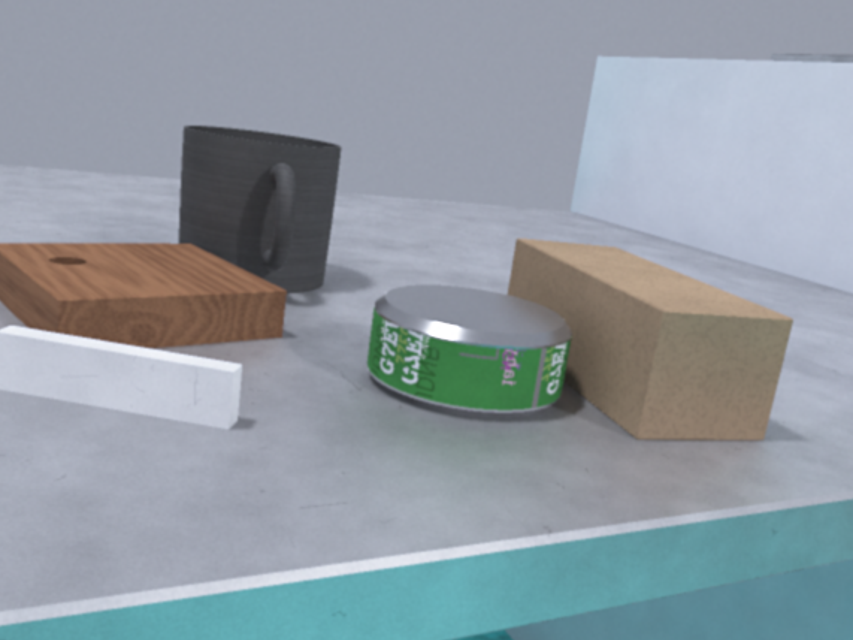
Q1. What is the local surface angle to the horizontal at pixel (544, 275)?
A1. Approximately 90 deg

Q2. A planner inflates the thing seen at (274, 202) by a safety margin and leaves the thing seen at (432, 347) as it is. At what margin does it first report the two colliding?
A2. Approximately 3 in

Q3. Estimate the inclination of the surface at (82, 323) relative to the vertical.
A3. Approximately 0 deg

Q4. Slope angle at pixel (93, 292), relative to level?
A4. Approximately 2 deg

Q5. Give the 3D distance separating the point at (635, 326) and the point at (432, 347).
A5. Approximately 3 in

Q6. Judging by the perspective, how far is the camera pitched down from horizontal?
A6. Approximately 14 deg

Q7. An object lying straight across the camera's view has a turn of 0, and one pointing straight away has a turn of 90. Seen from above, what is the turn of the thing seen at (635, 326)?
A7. Approximately 73 deg

